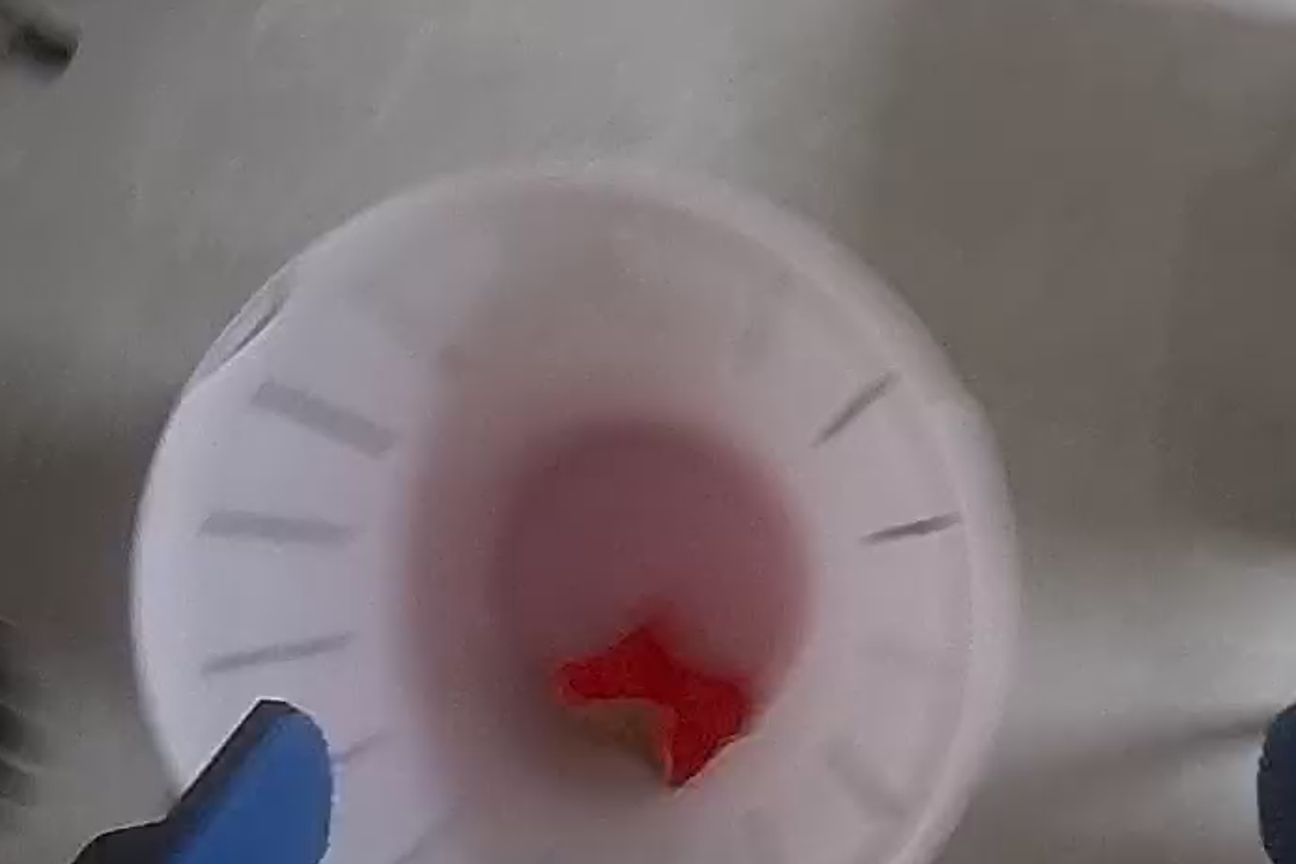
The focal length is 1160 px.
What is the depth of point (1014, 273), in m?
0.861
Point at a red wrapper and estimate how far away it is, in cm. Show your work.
Position in the image: (656, 687)
Endpoints: (598, 653), (724, 749)
Apparent span = √((724 - 598)² + (749 - 653)²) = 158 px
Real span ≈ 6.8 cm
Depth = focal length × real span / apparent span = 1160 × 6.8 / 158 = 49.9 cm
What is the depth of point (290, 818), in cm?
10.2
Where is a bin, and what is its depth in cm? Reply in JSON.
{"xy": [348, 510], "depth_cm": 41.2}
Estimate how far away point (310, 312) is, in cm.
32.9
